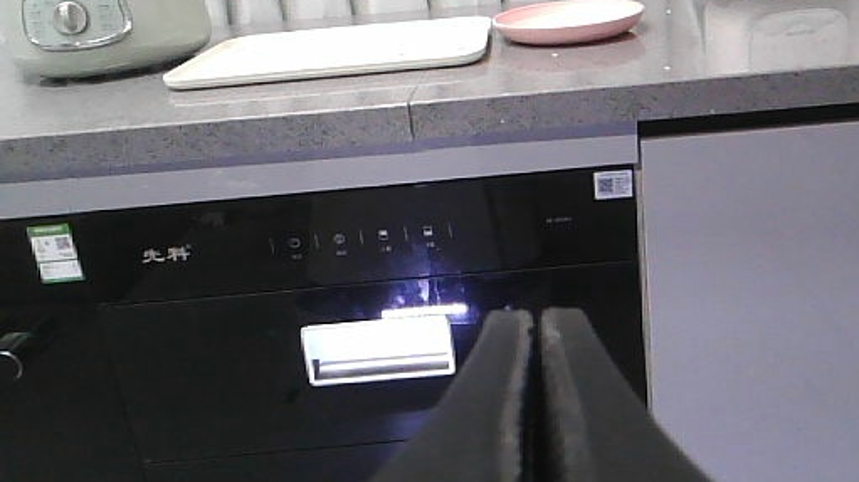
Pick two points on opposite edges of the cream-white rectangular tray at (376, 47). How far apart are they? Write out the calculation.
Physical size ≈ 38.3 cm
Endpoints: (179, 65), (487, 38)
Size in the image = √((487 - 179)² + (65 - 38)²) = 309 px
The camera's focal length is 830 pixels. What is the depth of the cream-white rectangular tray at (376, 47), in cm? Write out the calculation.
Distance = focal length × physical size / size in the image = 830 × 38.3 / 309 = 102.9 cm
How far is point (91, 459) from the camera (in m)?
0.981
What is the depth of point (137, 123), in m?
0.853
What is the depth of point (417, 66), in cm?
96.9
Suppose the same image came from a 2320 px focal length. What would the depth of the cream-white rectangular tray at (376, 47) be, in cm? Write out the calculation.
Distance = focal length × physical size / size in the image = 2320 × 38.3 / 309 = 287.6 cm
